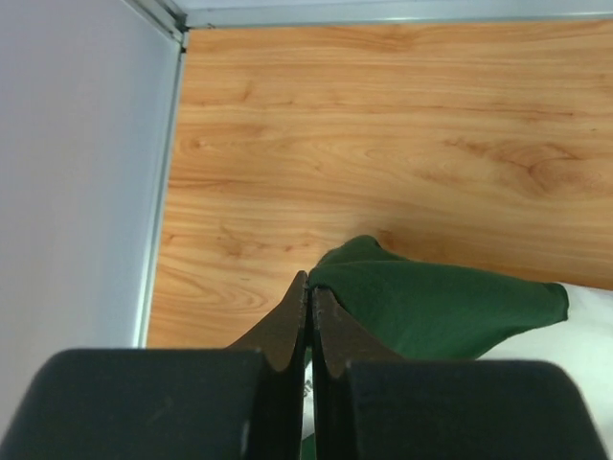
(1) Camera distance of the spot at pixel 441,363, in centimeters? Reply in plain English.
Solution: Maybe 3.3 cm.
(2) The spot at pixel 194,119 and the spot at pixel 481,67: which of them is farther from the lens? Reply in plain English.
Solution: That's the spot at pixel 194,119.
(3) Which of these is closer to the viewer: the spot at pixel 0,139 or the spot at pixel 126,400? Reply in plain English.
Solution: Going with the spot at pixel 126,400.
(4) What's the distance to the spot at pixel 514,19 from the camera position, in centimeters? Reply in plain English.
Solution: 38.5 cm, roughly.
